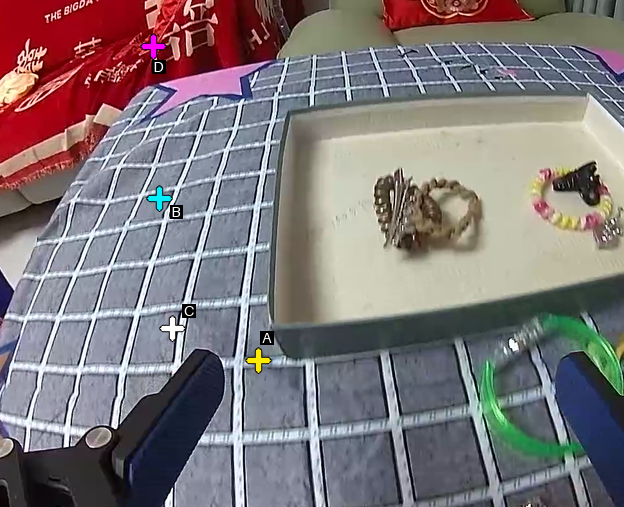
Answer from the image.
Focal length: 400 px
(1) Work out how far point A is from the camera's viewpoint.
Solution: The camera sees point A at a depth of 210 mm.
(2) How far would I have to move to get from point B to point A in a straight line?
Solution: The distance separating point B and point A is roughly 189 mm.
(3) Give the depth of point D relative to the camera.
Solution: Point D lies at roughly 906 mm from the camera.
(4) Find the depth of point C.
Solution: The depth of point C is 233 mm.
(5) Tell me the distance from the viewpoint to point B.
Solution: The scene depth at point B is 328 mm.
